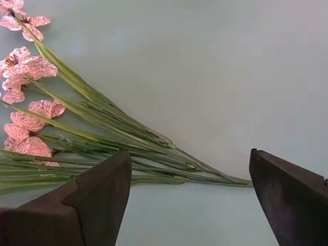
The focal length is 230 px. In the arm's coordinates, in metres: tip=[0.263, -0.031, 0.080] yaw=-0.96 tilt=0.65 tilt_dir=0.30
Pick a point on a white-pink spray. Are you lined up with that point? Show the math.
White-pink spray: pixel (26, 116)
Going straight down, the gripper lands at: (160, 168)
Gap right in the image: about -0.103 m
Gap up in the image: about 0.036 m
Image right, in the arm's axes = (cos(yaw), sin(yaw)) = (cos(-0.96), sin(-0.96)) = (0.574, -0.819)
Image up, in the arm's axes = (-sin(yaw), cos(yaw)) = (0.819, 0.574)
Move = gap right * image right + gap up * image up = -0.103 * (0.574, -0.819) + 0.036 * (0.819, 0.574) = (-0.030, 0.105) m
New position = tip + move = (0.263, -0.031) + (-0.030, 0.105) = (0.233, 0.074) m
Distance to move = sqrt((-0.030)^2 + 0.105^2) = 0.109 m
Lined up (within 0.02 m)? 0.109 >= 0.02, so no
